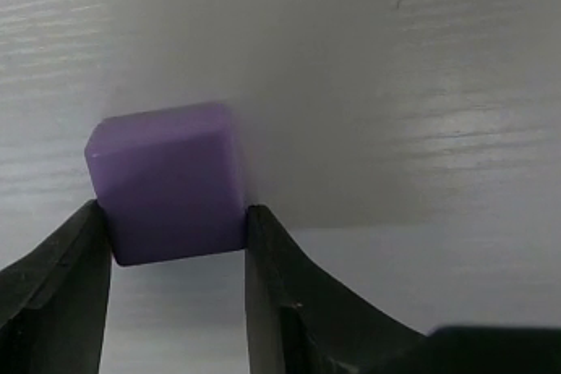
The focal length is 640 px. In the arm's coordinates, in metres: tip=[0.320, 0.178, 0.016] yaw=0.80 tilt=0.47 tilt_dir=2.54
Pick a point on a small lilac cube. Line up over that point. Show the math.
Small lilac cube: pixel (164, 165)
Spot straight below the gripper: (177, 219)
Offset right in the picture: about 0.000 m
Offset up in the picture: about 0.021 m
Picture right, in the arm's axes = (cos(yaw), sin(yaw)) = (cos(0.80), sin(0.80)) = (0.697, 0.717)
Picture up, in the arm's axes = (-sin(yaw), cos(yaw)) = (-0.717, 0.697)
Move = offset right * picture right + offset up * picture up = 0.000 * (0.697, 0.717) + 0.021 * (-0.717, 0.697) = (-0.015, 0.015) m
New position = tip + move = (0.320, 0.178) + (-0.015, 0.015) = (0.305, 0.193) m
Length of the move = sqrt((-0.015)^2 + 0.015^2) = 0.021 m
Lined up already (within 0.02 m)? 0.021 >= 0.02, so no
